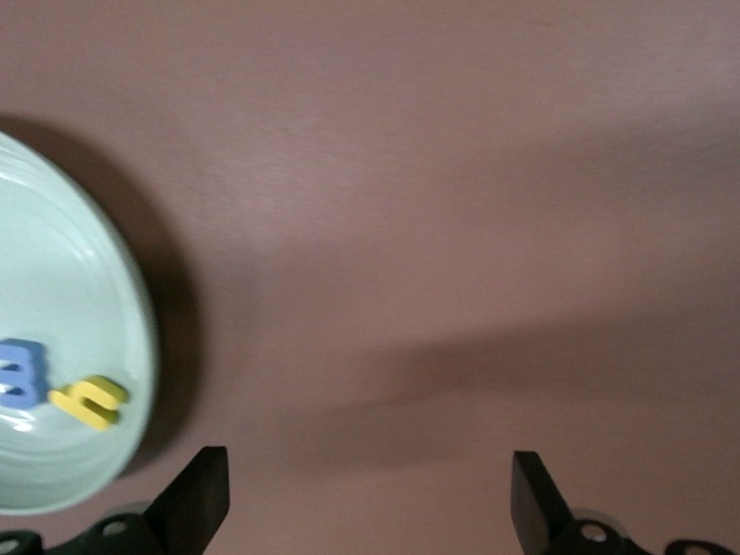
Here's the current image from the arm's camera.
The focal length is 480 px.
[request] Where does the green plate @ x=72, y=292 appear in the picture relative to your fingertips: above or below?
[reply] above
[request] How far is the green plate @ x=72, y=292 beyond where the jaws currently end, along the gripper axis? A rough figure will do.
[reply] 8 centimetres
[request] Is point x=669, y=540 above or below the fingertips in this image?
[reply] below
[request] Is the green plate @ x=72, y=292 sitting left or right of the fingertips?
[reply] left
